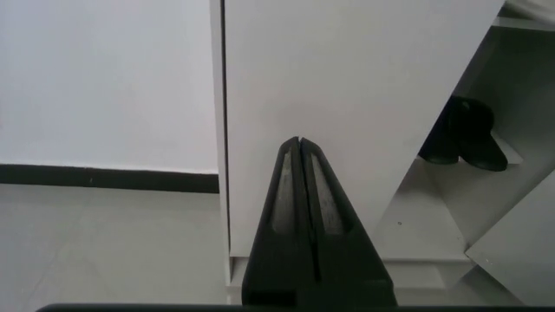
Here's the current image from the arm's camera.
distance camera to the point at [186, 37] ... 0.447 m
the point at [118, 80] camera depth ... 0.491 m
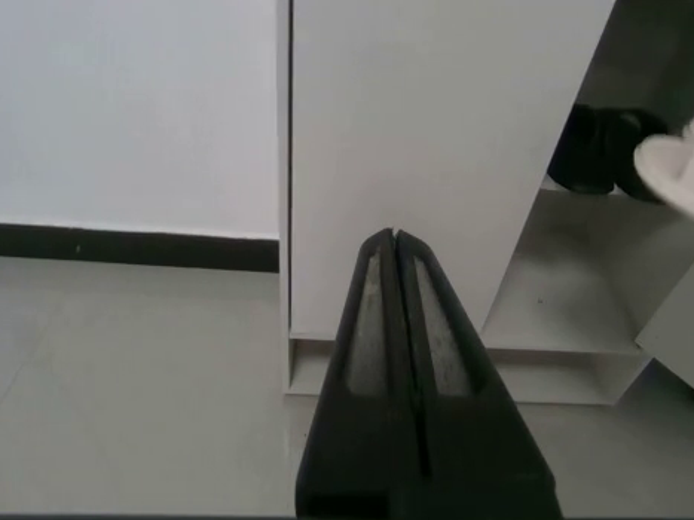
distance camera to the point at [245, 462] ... 0.545 m
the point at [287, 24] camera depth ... 0.312 m
